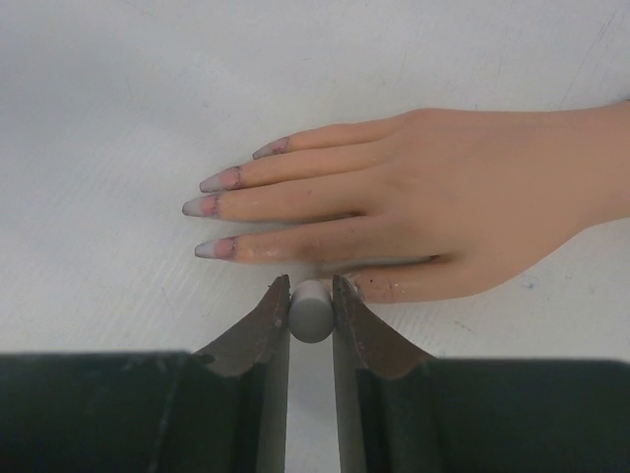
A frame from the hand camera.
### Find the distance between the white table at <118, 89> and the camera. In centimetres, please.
roughly 20.4 cm

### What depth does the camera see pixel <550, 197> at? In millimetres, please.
roughly 151 mm

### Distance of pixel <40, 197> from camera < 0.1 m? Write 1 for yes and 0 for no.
0

